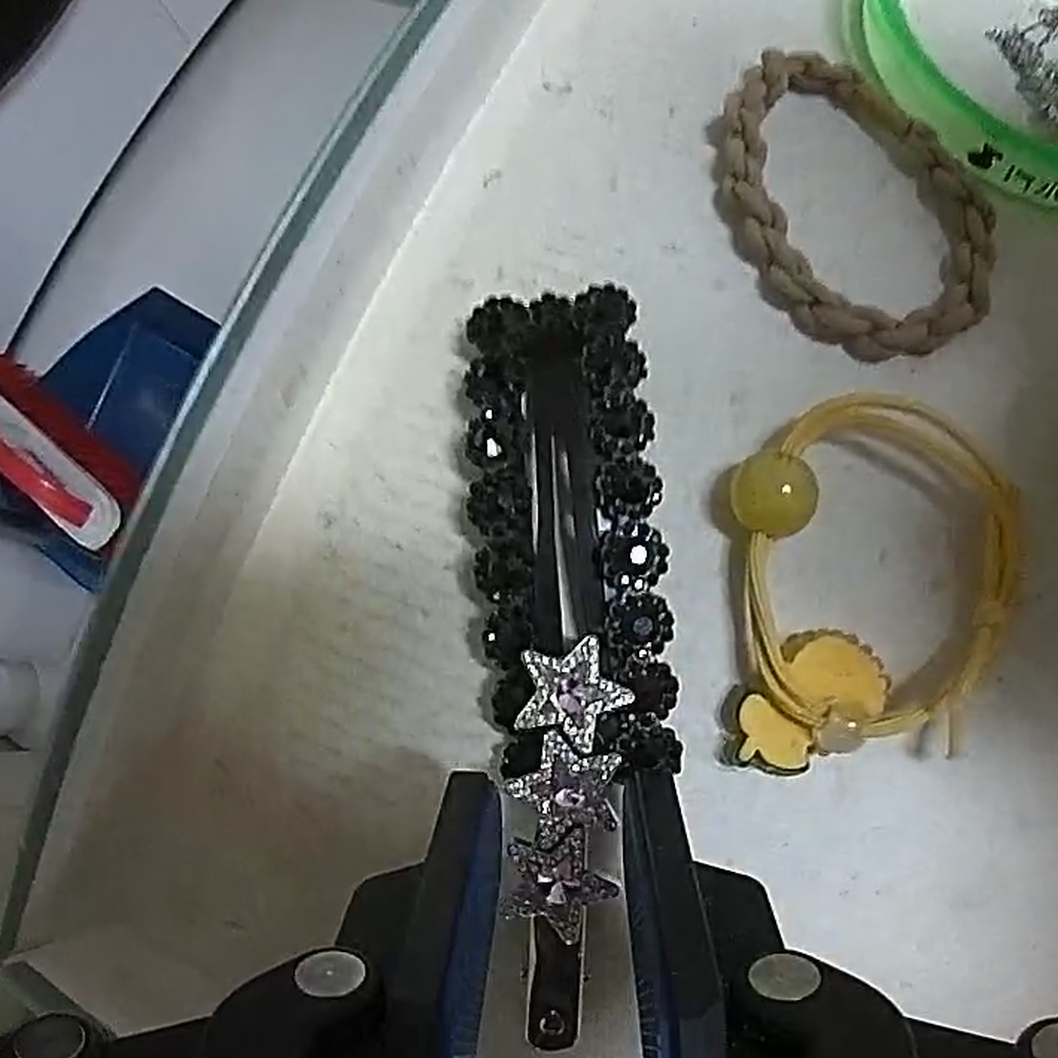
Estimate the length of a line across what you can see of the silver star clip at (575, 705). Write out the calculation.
Real size ≈ 1.6 cm
Edges: (571, 744), (583, 636)
Size in the image = √((583 − 571)² + (744 − 636)²) = 109 px
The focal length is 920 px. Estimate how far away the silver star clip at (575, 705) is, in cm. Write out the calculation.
Distance from the camera = focal length × real size / size in the image = 920 × 1.6 / 109 = 13.5 cm
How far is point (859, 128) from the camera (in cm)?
15.2
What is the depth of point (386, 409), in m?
0.153
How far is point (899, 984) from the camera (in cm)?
13.1
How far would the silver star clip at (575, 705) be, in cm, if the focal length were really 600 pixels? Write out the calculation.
Distance from the camera = focal length × real size / size in the image = 600 × 1.6 / 109 = 8.8 cm
